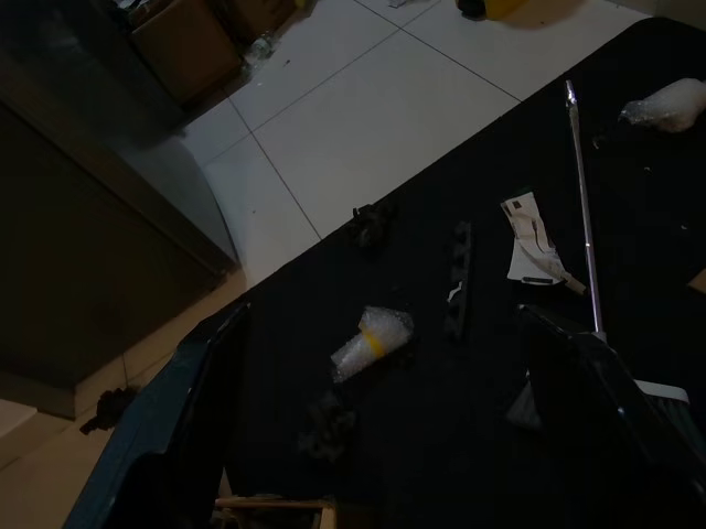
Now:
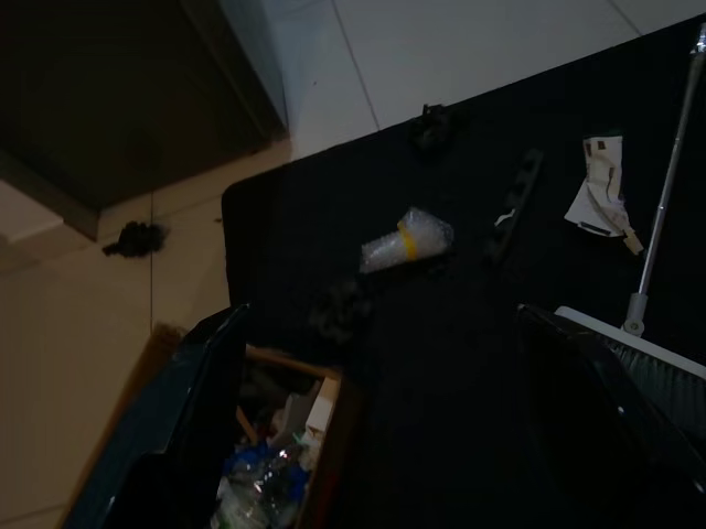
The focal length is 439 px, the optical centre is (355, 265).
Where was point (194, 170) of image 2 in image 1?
[159, 322]
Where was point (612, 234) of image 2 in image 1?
[554, 281]
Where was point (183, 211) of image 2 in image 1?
[156, 365]
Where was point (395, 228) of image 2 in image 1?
[357, 331]
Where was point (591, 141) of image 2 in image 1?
[507, 203]
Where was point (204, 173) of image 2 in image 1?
[169, 322]
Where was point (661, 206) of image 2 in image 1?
[587, 243]
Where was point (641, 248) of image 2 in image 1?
[584, 287]
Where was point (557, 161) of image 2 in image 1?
[485, 227]
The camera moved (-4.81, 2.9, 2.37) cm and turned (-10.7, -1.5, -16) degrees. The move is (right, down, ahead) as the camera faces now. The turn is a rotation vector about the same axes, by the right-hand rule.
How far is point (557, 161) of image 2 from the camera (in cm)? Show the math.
In image 1: (485, 227)
Lens distortion: small
With the camera's turn undone = (485, 227) rotated by (10.7, 1.5, 16) degrees = (518, 183)
Shift in x = 518 − 557 = -39 px
Pixels from centre = 518 − 355 = 163 px
Depth = (focal length × move right − pixels from centre × move ahead) ÷ shift = (439 × (-4.81) − 163 × 2.37) ÷ (-39) = (-2111.59 − 386.31) ÷ (-39) = -2497.9 ÷ (-39) = 64.0 cm
